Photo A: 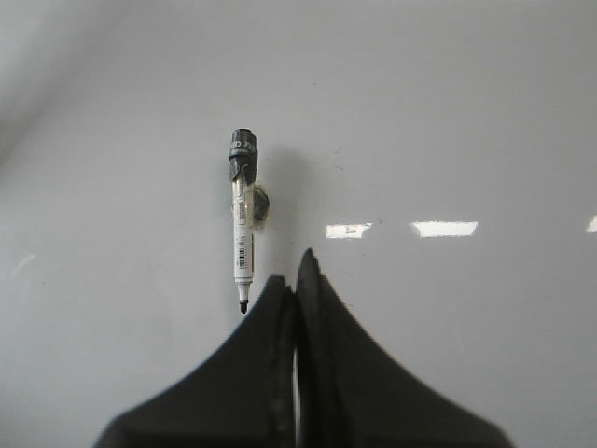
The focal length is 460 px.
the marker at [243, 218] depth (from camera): 33.2 centimetres
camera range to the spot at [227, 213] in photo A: 36.3 centimetres
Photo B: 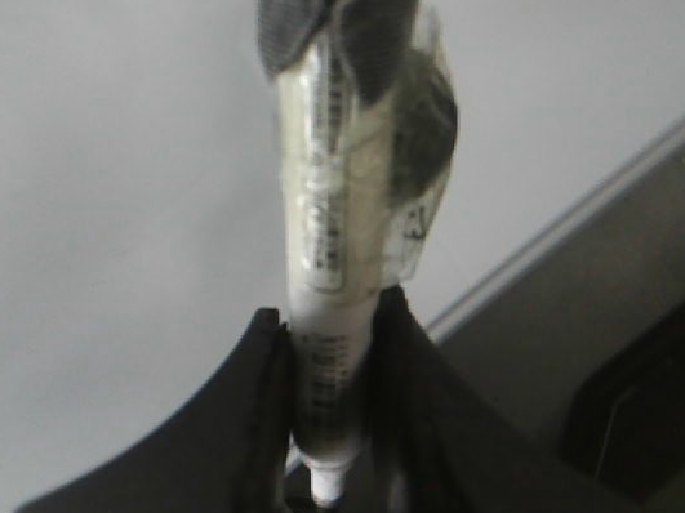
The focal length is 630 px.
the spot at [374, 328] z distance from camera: 10.6 centimetres
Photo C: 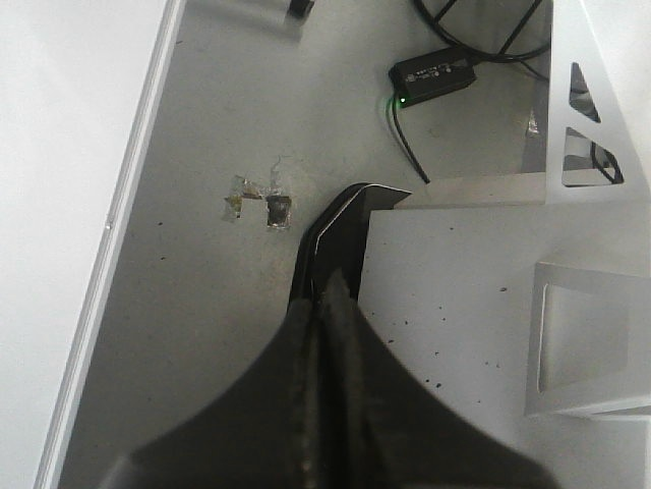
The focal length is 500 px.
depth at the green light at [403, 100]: 119.3 centimetres
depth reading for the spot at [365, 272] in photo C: 89.6 centimetres
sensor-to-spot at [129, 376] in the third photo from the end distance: 34.5 centimetres
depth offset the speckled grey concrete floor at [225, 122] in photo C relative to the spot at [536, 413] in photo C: 63.6 centimetres
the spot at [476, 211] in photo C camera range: 65.3 centimetres
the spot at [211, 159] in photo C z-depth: 107.0 centimetres
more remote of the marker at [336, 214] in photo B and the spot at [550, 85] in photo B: The spot at [550, 85] in photo B
